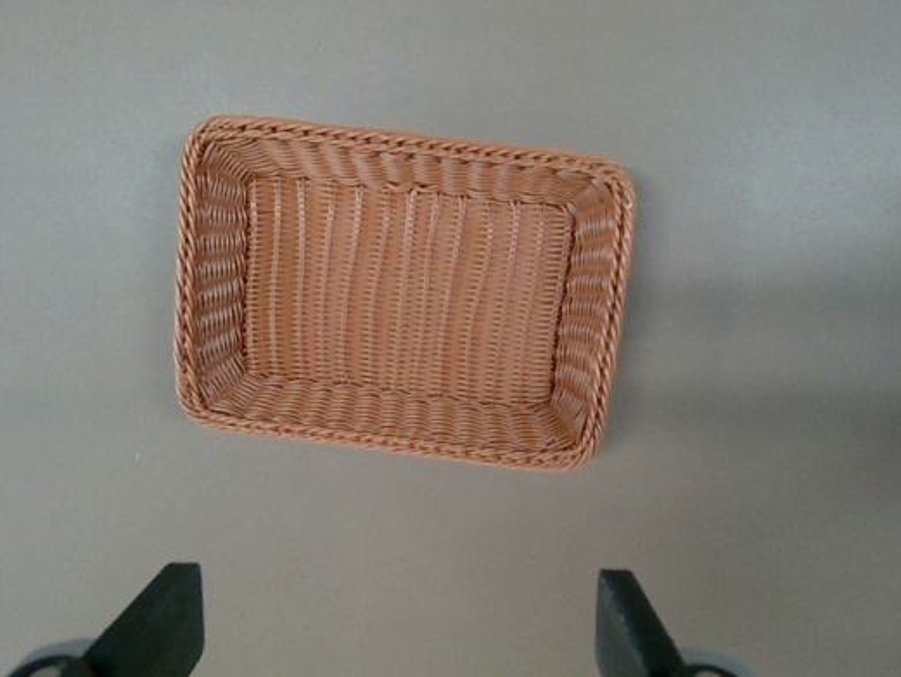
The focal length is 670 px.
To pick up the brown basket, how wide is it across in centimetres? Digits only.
24.4

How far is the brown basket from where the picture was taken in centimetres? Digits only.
57.7

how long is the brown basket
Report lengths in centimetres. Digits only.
34.3

